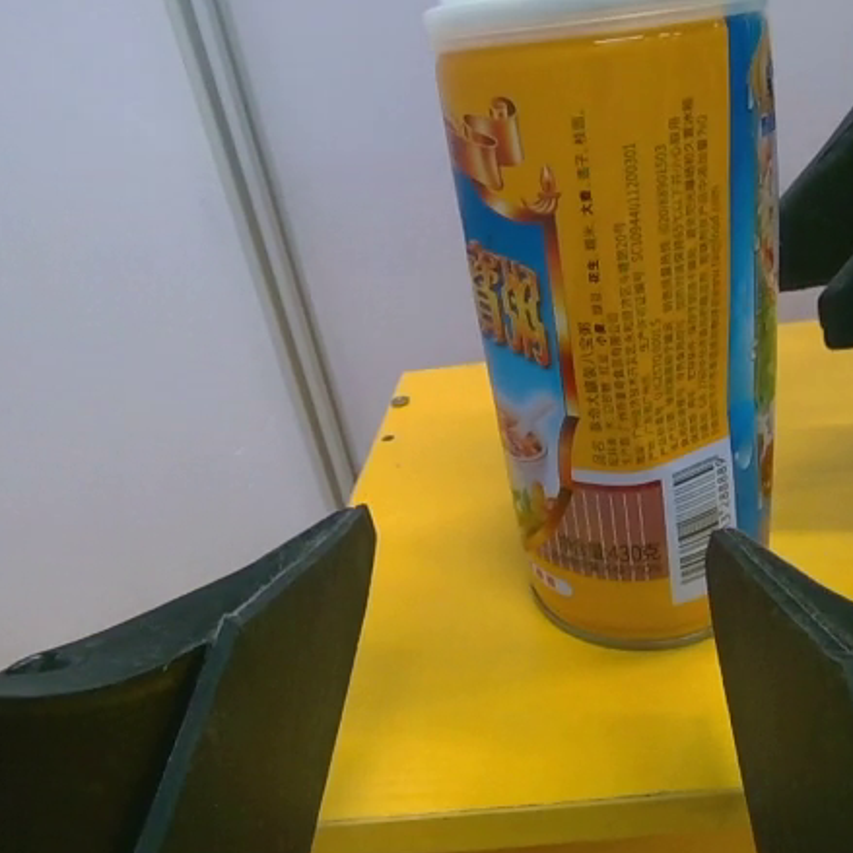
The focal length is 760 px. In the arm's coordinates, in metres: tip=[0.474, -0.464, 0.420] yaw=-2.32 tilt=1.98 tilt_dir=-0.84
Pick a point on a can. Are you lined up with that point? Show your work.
Can: pixel (609, 92)
Going straight down, the gripper lands at: (575, 712)
Gap right in the image ≈ 0.025 m
Gap up in the image ≈ 0.011 m
Image right, in the arm's axes = (cos(yaw), sin(yaw)) = (cos(-2.32), sin(-2.32)) = (-0.681, -0.732)
Image up, in the arm's axes = (-sin(yaw), cos(yaw)) = (0.732, -0.681)
Move = gap right * image right + gap up * image up = 0.025 * (-0.681, -0.732) + 0.011 * (0.732, -0.681) = (-0.009, -0.026) m
New position = tip + move = (0.474, -0.464) + (-0.009, -0.026) = (0.465, -0.490) m
Length of the move = sqrt((-0.009)^2 + (-0.026)^2) = 0.028 m
Lined up (within 0.02 m)? 0.028 >= 0.02, so no
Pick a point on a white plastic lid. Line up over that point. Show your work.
White plastic lid: pixel (500, 2)
Going straight down, the gripper lands at: (575, 712)
Gap right in the image ≈ 0.010 m (as if seen from straight overhead; perspective puts the point's pixel left of the landing spot)
Gap up in the image ≈ 0.016 m
Image right, in the arm's axes = (cos(yaw), sin(yaw)) = (cos(-2.32), sin(-2.32)) = (-0.681, -0.732)
Image up, in the arm's axes = (-sin(yaw), cos(yaw)) = (0.732, -0.681)
Move = gap right * image right + gap up * image up = 0.010 * (-0.681, -0.732) + 0.016 * (0.732, -0.681) = (0.005, -0.018) m
New position = tip + move = (0.474, -0.464) + (0.005, -0.018) = (0.479, -0.482) m
Length of the move = sqrt(0.005^2 + (-0.018)^2) = 0.019 m
Lined up before the move (within 0.02 m)? 0.019 < 0.02, so yes
